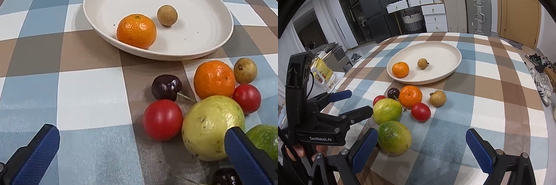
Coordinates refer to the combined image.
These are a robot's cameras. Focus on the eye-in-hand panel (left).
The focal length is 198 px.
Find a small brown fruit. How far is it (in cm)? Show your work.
Position in the image: (167, 15)
Endpoints: (159, 8), (174, 23)
Size in the image = sqrt((174 - 159)^2 + (23 - 8)^2) = 21 px
True size ≈ 3.0 cm
Distance = focal length * true size / size in the image = 198 * 3.0 / 21 = 28.3 cm
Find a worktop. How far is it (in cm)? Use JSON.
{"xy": [18, 74], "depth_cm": 21.2}
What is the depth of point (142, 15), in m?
0.231
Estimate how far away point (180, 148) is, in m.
0.175
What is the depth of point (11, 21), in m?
0.276
